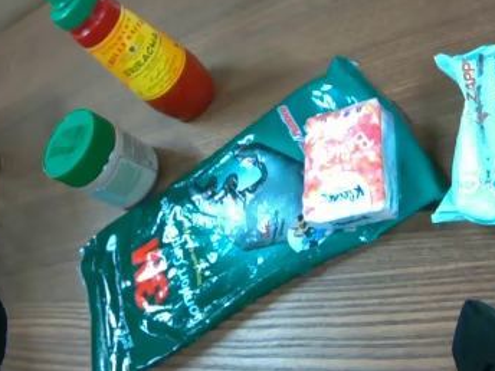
1. If the bottle located at [163, 72] rolls and bumps the green lid located at [82, 143], does the green lid located at [82, 143] get pushed left or right as the camera sees it?
left
2. Counting objects from the left edge of the photo, would the bottle located at [163, 72] be counted before the green lid located at [82, 143]?
no
3. If the robot collected items in top-down order as shown in the photo, which of the bottle located at [163, 72] or the green pouch located at [200, 250] would be collected earlier?
the bottle
